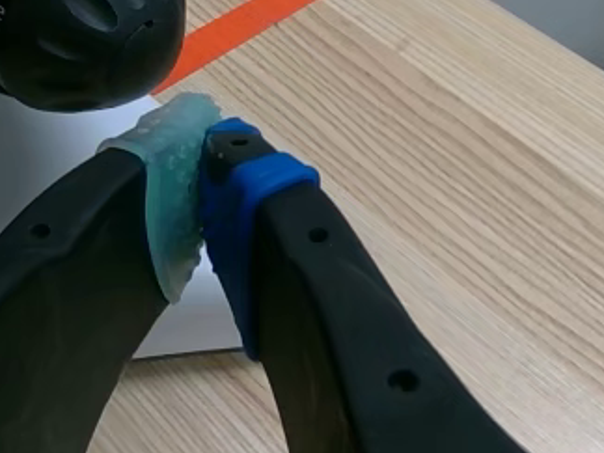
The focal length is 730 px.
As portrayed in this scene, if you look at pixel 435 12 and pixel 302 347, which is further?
pixel 435 12

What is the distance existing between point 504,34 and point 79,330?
13.59 inches

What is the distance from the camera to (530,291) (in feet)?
0.966

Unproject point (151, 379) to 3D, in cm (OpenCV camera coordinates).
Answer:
(-5.1, 5.1, 25.1)

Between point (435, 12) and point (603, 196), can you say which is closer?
point (603, 196)

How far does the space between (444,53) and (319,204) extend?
0.966 ft

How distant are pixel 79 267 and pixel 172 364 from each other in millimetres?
169

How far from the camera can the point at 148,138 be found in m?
0.113

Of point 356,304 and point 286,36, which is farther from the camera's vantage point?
point 286,36

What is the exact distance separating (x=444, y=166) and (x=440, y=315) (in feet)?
0.247

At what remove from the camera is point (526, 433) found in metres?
0.260

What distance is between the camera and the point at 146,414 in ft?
0.801

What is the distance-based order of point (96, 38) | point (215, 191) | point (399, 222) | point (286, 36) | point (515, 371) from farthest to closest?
1. point (286, 36)
2. point (399, 222)
3. point (515, 371)
4. point (96, 38)
5. point (215, 191)

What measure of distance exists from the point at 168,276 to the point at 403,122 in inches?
9.22

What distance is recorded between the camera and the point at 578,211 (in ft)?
1.058

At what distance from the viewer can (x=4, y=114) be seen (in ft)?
0.686

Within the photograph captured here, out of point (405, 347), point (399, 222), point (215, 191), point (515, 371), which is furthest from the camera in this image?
point (399, 222)

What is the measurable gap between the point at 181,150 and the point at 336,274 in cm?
4.3

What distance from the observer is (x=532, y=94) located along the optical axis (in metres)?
0.364

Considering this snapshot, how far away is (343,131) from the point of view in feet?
1.081

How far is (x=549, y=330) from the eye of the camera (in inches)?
11.24

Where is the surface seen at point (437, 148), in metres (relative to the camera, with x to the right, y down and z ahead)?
(0.061, -0.036, 0.332)

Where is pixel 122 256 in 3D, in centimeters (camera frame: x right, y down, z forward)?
(-2.6, 0.4, 10.5)
